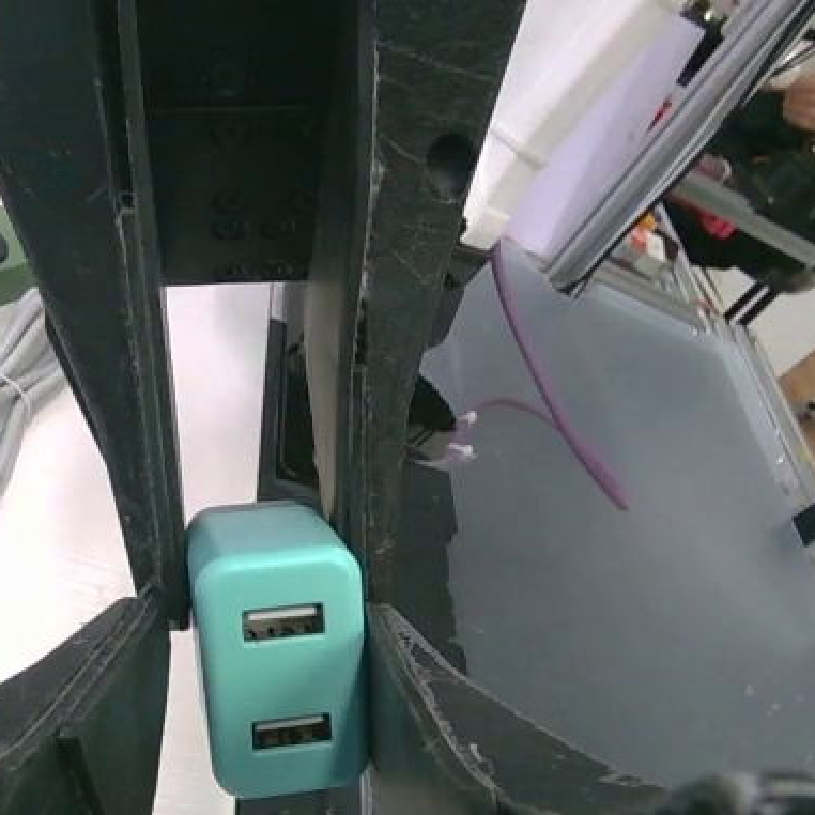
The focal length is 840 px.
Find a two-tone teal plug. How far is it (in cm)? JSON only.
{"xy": [274, 578], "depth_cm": 12.1}
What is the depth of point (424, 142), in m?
0.12
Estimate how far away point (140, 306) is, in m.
0.12
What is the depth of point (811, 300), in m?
2.63
